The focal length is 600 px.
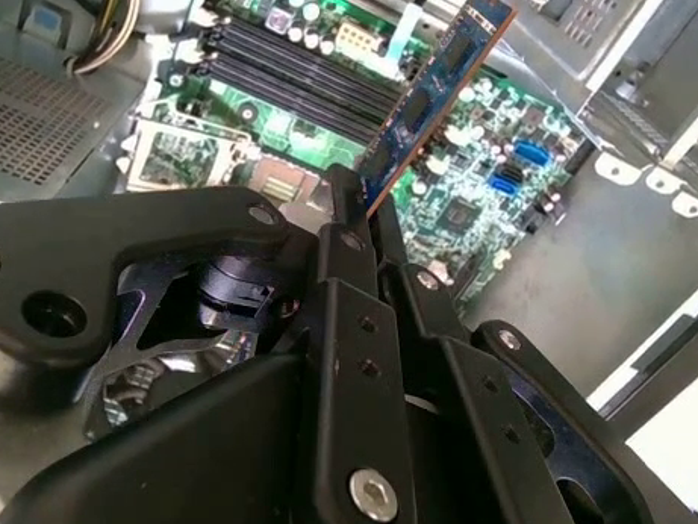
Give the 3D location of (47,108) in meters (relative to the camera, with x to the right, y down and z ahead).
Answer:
(-0.142, -0.072, 0.272)

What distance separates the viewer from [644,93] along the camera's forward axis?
343 mm

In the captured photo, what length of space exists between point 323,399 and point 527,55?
0.233 metres

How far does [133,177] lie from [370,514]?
30.9 centimetres

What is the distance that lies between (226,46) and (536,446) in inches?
11.13

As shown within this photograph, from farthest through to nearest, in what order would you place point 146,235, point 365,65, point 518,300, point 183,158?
point 518,300
point 183,158
point 365,65
point 146,235

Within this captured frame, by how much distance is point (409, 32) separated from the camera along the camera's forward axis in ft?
0.983

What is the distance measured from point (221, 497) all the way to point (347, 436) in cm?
1.6

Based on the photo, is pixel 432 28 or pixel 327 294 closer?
pixel 327 294

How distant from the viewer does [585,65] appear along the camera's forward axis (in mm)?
213

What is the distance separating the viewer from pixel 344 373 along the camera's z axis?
0.081 metres

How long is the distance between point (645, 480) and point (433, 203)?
11.38 inches

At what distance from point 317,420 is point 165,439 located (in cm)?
1.8

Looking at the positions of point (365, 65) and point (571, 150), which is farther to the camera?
point (571, 150)

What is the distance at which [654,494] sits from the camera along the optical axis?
0.316 feet

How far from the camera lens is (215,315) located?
4.37 inches

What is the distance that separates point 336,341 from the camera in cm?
8.6

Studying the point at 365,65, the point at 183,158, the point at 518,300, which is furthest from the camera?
the point at 518,300

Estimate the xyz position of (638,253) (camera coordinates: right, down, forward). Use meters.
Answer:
(0.144, -0.004, 0.302)

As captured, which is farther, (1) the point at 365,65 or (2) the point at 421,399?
(1) the point at 365,65

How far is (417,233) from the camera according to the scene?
0.391m

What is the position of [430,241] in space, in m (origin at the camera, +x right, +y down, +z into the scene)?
(0.053, -0.014, 0.394)

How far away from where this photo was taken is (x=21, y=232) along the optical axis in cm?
7.7
